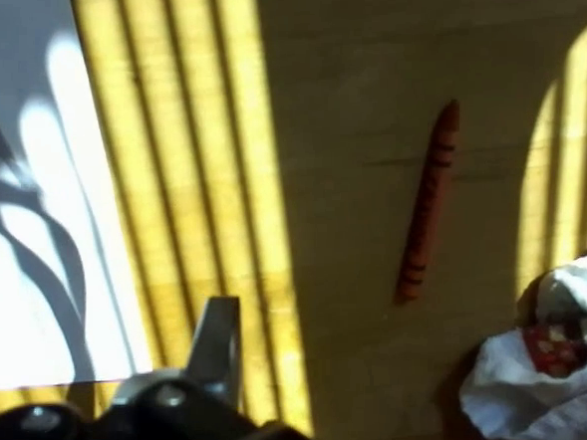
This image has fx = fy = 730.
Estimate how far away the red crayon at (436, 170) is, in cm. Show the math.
Actual span ≈ 8.8 cm
Opposite edges: (405, 303), (453, 99)
Apparent span = √((453 - 405)² + (303 - 99)²) = 210 px
Depth = focal length · actual span / apparent span = 730 · 8.8 / 210 = 30.6 cm
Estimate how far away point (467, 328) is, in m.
0.320
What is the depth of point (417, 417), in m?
0.341
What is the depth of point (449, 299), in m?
0.312
